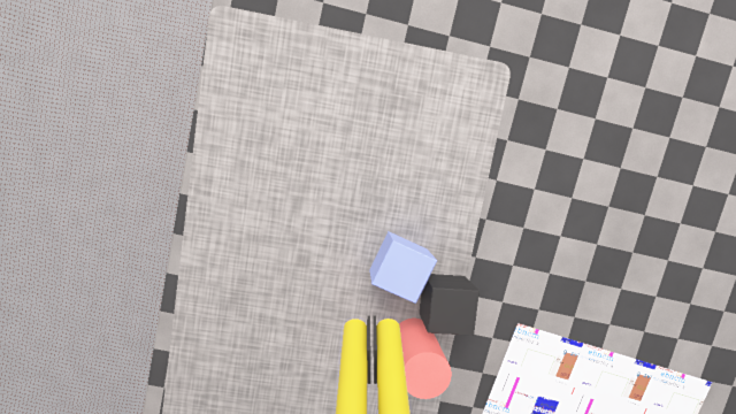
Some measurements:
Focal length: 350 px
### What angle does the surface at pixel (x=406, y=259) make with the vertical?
about 90°

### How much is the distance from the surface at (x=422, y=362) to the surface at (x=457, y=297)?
about 0.06 meters

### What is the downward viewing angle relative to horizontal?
about 83°

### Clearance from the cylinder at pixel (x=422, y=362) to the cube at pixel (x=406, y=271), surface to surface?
about 0.03 meters

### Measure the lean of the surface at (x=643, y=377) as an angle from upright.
about 90°

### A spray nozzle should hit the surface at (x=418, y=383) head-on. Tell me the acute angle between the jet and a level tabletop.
about 90°

